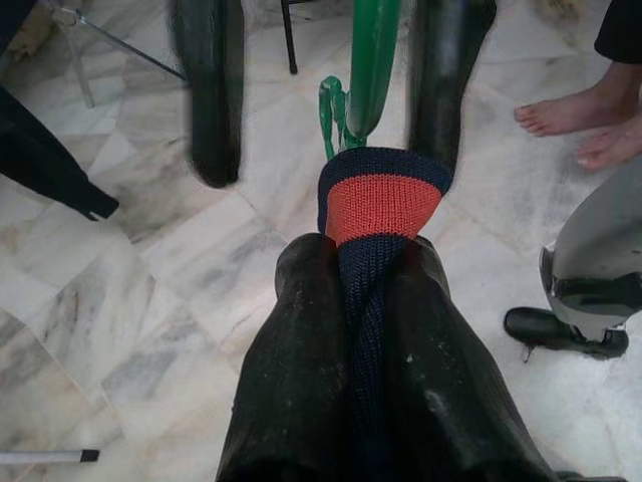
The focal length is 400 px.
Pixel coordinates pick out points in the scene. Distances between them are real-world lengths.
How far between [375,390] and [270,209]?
0.95 m

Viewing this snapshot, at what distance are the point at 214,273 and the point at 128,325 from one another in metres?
0.24

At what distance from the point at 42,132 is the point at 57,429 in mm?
672

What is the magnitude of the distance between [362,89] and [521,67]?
108.9cm

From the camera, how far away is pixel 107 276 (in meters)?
1.05

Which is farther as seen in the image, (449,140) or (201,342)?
(201,342)

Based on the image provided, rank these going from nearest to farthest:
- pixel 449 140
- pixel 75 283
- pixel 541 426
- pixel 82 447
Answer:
pixel 449 140
pixel 541 426
pixel 82 447
pixel 75 283

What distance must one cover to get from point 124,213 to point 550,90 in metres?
1.14

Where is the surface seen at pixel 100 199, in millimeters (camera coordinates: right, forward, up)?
(-561, 1011, 106)

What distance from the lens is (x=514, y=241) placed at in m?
0.81

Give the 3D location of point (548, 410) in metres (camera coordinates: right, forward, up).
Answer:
(0.380, 0.675, -0.284)

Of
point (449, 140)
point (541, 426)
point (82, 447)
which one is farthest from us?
point (82, 447)

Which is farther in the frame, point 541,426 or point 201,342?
point 201,342

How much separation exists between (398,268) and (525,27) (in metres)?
1.22

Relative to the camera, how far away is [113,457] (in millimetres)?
842

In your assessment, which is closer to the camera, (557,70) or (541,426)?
(541,426)

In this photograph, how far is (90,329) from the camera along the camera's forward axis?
0.99 metres

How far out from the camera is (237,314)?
905 mm

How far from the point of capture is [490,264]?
0.81 metres

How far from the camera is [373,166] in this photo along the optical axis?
76 mm

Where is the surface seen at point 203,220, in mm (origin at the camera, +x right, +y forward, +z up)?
(-309, 1042, 54)

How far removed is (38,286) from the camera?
3.595 feet

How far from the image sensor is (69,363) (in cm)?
96.8
